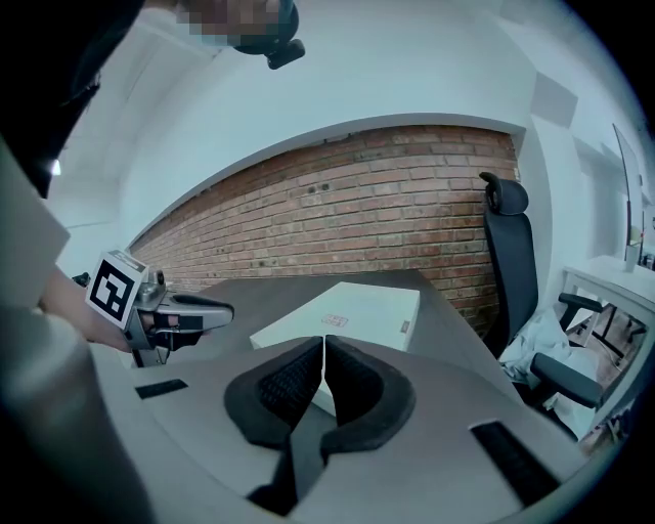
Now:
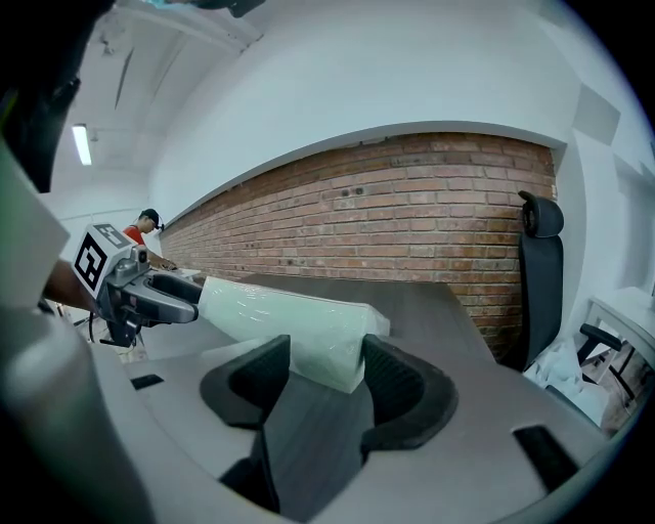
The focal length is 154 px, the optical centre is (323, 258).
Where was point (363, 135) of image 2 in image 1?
[328, 132]
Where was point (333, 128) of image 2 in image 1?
[297, 127]
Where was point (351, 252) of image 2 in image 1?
[321, 247]
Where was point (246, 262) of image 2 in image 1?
[217, 268]
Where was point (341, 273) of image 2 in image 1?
[313, 270]
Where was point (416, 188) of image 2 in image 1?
[379, 181]
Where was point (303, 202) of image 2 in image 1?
[271, 201]
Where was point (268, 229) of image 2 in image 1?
[238, 232]
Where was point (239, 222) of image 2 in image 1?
[209, 227]
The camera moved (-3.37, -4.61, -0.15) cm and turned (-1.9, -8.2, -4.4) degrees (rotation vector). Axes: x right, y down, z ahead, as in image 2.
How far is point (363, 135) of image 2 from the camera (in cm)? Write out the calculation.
Same point in image 1: (328, 132)
Lens distortion: too large to triangulate
Depth ≈ 55.1 cm
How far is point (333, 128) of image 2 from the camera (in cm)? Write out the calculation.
Same point in image 1: (297, 127)
Lens distortion: too large to triangulate
Depth ≈ 55.1 cm
